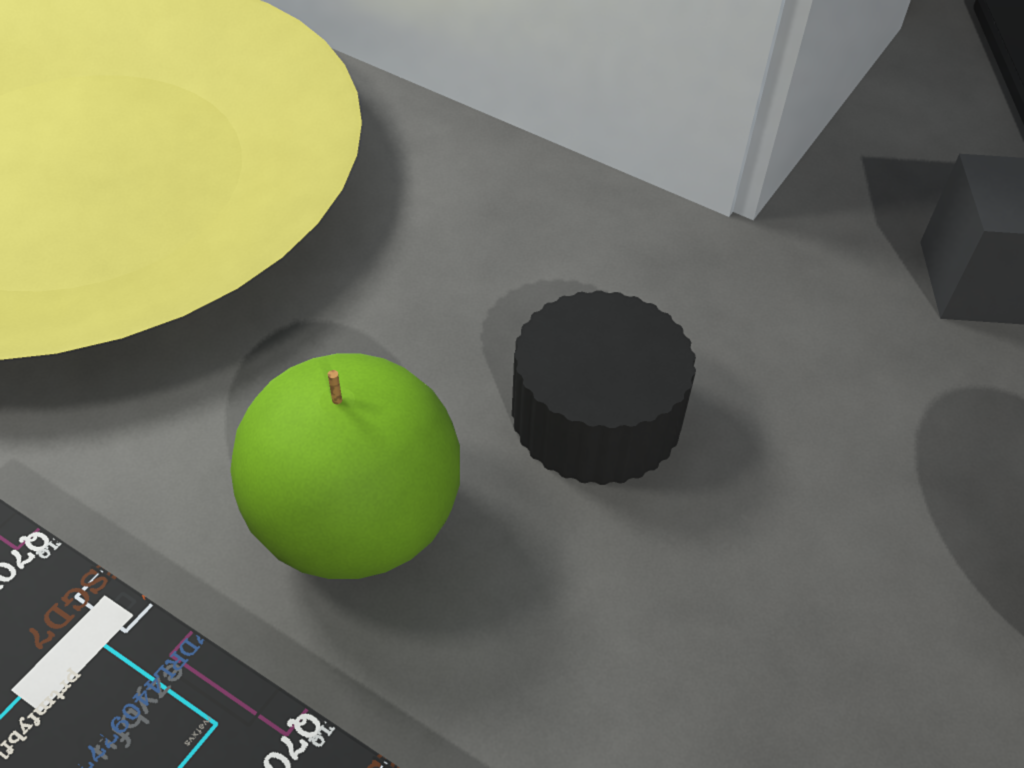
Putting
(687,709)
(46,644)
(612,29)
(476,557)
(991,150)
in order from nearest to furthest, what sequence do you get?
1. (46,644)
2. (687,709)
3. (476,557)
4. (612,29)
5. (991,150)

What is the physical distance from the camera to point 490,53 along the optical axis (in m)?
0.40

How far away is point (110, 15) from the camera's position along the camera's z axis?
17.26 inches

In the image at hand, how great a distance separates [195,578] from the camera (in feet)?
0.95

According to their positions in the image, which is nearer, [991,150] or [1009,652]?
[1009,652]

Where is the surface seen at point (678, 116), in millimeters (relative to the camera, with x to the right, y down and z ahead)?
(59, -95, 373)

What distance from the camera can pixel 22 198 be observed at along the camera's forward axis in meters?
0.38

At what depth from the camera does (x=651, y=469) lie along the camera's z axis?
31.5 cm

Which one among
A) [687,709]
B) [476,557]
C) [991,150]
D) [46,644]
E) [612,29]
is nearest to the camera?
[46,644]

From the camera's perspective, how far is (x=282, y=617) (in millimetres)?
282

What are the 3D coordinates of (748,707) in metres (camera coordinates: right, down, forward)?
(0.061, 0.083, 0.269)

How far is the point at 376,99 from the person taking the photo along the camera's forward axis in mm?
431

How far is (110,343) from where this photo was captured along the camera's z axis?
342 millimetres

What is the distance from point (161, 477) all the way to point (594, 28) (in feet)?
0.69

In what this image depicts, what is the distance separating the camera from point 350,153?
0.37 metres

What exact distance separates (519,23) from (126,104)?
16.1 cm

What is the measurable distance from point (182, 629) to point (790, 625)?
158 mm

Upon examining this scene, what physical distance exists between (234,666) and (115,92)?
27.3 centimetres

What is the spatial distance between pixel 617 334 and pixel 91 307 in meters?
0.17

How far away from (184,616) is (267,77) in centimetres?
23.0

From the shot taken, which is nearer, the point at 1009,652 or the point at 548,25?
the point at 1009,652

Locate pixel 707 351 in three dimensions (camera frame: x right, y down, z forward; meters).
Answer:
(0.065, -0.011, 0.347)

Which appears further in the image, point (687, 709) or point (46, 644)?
point (687, 709)
